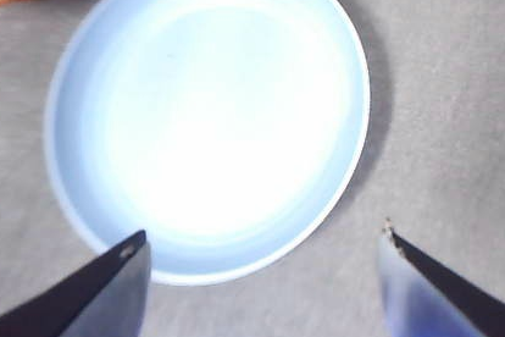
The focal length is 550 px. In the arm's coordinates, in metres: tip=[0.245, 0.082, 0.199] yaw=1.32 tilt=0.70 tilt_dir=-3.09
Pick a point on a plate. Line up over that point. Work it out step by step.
Plate: at (207, 106)
Where the gripper would land: (348, 291)
Error right in the picture ~ -0.082 m
Error up in the picture ~ 0.111 m
Picture right, in the arm's axes = (cos(yaw), sin(yaw)) = (cos(1.32), sin(1.32)) = (0.248, 0.969)
Picture up, in the arm's axes = (-sin(yaw), cos(yaw)) = (-0.969, 0.248)
Move = error right * picture right + error up * picture up = -0.082 * (0.248, 0.969) + 0.111 * (-0.969, 0.248) = (-0.128, -0.052) m
Target = tip + move = (0.245, 0.082) + (-0.128, -0.052) = (0.117, 0.030) m
Length of the move = sqrt((-0.128)**2 + (-0.052)**2) = 0.138 m
Lined up before moving (within 0.02 m)? 0.138 >= 0.02, so no
